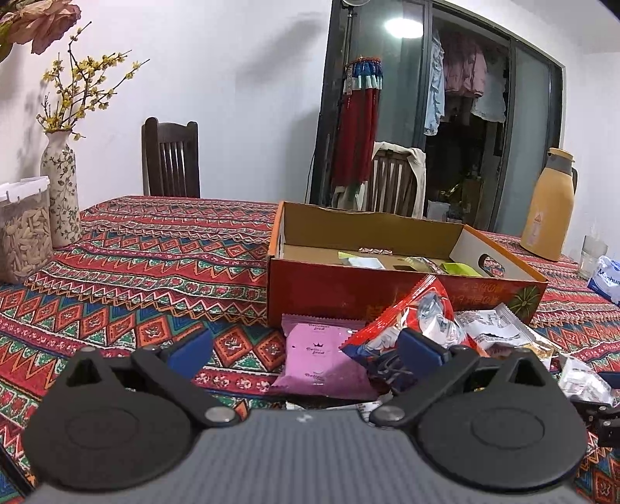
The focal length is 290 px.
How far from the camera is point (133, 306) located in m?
0.25

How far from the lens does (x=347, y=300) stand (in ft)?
0.81

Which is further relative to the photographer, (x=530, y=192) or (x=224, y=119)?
(x=530, y=192)

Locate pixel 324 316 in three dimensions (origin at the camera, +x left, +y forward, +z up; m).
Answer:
(-0.016, 0.254, -0.051)

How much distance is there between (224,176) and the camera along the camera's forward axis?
1.74 metres

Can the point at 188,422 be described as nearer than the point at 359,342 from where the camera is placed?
Yes

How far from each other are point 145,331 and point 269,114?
1.83 meters

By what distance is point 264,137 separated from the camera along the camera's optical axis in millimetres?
1794

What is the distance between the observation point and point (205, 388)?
18.2cm

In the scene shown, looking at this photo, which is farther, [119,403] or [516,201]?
[516,201]

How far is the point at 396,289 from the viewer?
0.24 metres

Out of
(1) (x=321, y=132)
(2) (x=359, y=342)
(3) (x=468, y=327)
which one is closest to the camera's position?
(2) (x=359, y=342)

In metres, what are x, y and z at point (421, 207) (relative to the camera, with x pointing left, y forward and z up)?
(-0.711, 1.680, 0.316)

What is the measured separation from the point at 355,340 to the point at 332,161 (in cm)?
160.4

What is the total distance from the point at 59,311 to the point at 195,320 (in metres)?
0.16

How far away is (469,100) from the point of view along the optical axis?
2.48 m

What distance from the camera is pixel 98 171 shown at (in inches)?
21.96

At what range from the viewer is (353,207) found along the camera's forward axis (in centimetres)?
163.4

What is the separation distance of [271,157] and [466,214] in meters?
2.97

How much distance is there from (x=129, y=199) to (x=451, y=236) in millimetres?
770

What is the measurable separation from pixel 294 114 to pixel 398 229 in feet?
5.28

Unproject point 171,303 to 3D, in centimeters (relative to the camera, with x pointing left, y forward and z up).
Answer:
(13.8, 27.1, -4.5)

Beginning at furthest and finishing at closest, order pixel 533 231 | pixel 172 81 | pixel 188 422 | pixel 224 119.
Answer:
pixel 224 119, pixel 172 81, pixel 533 231, pixel 188 422
